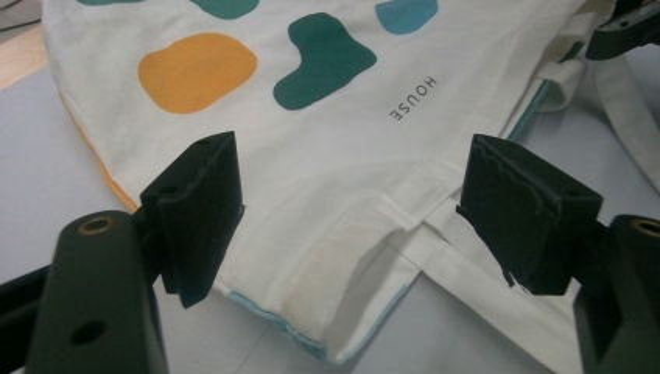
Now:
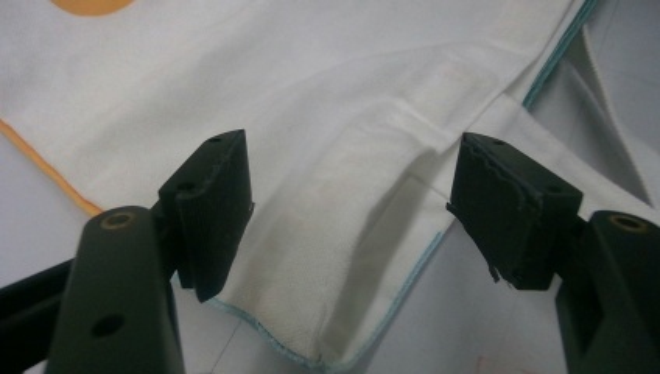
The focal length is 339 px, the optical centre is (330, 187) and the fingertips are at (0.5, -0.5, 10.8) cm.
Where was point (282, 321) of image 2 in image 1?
[302, 319]
